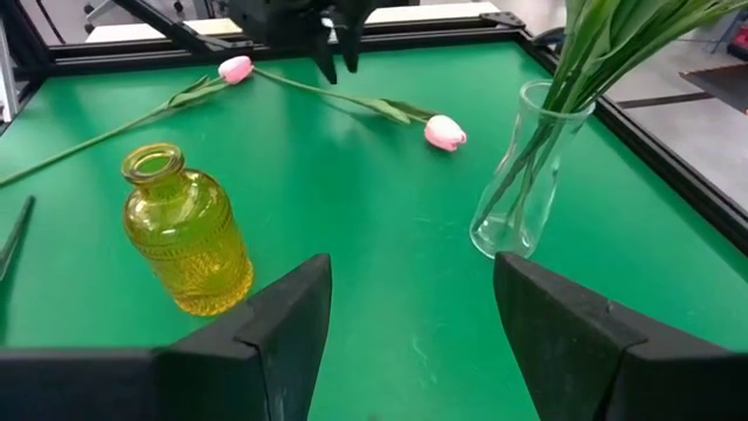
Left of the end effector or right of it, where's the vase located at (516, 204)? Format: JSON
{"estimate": "right"}
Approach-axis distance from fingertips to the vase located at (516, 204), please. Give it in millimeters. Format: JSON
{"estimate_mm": 184}
